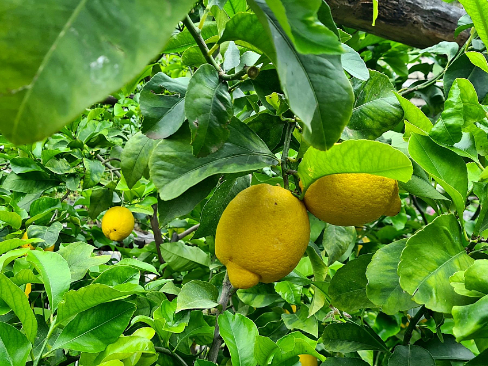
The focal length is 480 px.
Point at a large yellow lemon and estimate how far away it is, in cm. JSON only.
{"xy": [261, 235], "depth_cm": 42.7}
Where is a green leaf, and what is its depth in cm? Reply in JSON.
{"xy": [196, 170], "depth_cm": 40.9}
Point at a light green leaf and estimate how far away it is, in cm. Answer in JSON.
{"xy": [354, 161], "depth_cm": 39.6}
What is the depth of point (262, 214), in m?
0.427
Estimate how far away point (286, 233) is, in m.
0.430
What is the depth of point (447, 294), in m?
0.405
